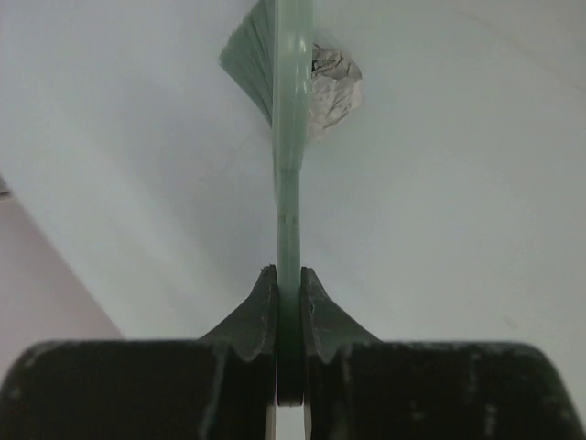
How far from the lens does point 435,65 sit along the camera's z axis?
16.1 centimetres

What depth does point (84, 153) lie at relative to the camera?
1.029 ft

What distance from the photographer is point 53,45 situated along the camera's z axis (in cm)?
28.1

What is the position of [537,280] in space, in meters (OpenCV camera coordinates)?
(0.117, 0.027, 0.172)

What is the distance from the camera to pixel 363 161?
194 mm

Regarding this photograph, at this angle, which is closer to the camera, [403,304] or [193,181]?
[403,304]

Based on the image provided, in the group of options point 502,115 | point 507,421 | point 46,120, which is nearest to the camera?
point 507,421

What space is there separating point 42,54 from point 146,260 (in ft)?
0.625

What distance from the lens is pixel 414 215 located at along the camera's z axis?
0.191 metres

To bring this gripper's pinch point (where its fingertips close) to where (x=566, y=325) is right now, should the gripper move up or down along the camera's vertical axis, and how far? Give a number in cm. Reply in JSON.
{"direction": "down", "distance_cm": 3.2}

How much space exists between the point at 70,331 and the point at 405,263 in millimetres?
402

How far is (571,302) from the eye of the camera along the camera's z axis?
0.168 meters

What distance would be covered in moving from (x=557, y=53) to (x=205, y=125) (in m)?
0.190

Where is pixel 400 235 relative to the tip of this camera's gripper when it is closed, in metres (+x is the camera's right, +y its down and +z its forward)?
(0.060, -0.011, 0.049)

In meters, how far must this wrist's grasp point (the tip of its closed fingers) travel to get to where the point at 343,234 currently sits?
0.075

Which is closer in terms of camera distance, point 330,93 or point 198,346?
point 198,346

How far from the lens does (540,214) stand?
0.162 meters

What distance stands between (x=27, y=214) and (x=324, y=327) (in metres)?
0.457

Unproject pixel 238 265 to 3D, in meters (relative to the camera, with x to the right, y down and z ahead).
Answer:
(-0.044, 0.032, 0.272)

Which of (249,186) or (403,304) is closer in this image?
(403,304)

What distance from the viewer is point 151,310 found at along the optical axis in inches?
14.06

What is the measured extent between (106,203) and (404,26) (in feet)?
0.940

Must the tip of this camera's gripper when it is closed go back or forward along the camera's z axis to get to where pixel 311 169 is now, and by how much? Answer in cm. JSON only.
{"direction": "forward", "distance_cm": 6.2}

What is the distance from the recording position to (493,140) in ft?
0.526

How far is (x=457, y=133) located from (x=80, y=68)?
0.278 m

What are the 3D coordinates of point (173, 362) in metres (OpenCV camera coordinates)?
(-0.012, 0.013, 0.034)

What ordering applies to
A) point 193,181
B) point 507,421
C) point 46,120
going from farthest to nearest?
point 46,120 → point 193,181 → point 507,421
